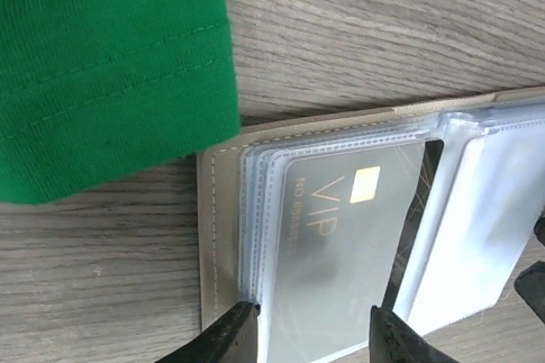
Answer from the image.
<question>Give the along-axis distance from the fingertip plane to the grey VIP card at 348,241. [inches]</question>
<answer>0.7</answer>
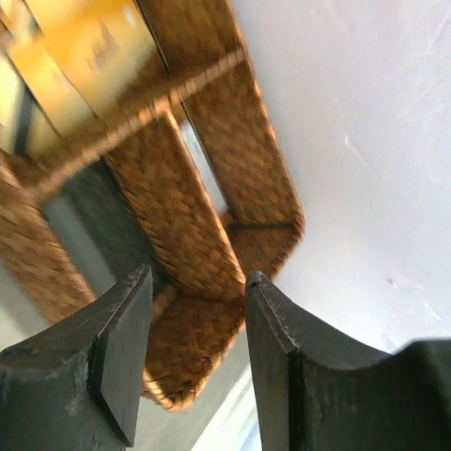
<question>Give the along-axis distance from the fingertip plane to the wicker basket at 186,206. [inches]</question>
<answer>3.9</answer>
